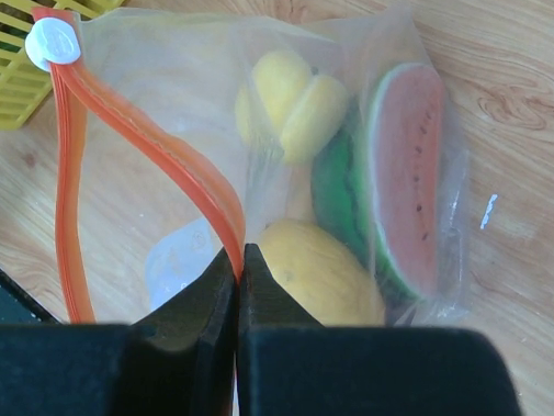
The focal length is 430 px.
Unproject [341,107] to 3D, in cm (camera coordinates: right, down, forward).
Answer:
(4.4, -7.0, 29.5)

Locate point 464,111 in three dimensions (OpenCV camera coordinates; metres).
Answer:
(0.134, -0.069, 0.308)

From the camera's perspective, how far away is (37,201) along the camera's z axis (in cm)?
41.4

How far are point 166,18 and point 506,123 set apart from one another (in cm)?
28.7

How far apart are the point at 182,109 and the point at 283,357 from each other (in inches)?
13.71

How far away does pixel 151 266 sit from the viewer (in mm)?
379

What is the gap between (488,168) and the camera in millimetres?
304

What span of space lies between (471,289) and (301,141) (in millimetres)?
160

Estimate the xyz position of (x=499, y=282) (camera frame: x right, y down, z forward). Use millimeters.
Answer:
(155, 52, 303)

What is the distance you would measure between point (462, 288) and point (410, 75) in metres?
0.15

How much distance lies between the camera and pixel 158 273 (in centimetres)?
37.7

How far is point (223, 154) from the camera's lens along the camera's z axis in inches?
13.27

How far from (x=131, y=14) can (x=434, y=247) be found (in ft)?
1.05

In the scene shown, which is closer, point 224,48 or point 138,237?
point 224,48

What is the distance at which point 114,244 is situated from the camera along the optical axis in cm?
39.0

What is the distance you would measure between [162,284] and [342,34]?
25.8 centimetres

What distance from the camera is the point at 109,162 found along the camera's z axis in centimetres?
39.0

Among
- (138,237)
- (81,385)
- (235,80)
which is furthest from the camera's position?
(138,237)

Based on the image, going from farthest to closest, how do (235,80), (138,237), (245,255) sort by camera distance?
(138,237)
(235,80)
(245,255)

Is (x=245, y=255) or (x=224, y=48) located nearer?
(x=245, y=255)

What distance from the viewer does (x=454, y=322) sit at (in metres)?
0.31

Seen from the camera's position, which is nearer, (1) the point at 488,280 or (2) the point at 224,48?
(1) the point at 488,280

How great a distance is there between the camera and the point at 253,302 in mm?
92
